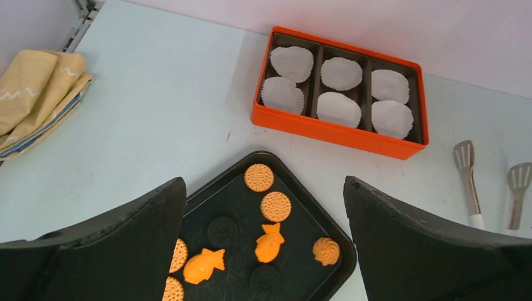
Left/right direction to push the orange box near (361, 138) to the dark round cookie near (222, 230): left.
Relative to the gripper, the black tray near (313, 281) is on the right.
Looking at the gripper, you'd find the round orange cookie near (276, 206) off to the right in this shot.
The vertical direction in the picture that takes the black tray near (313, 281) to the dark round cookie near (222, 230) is up.
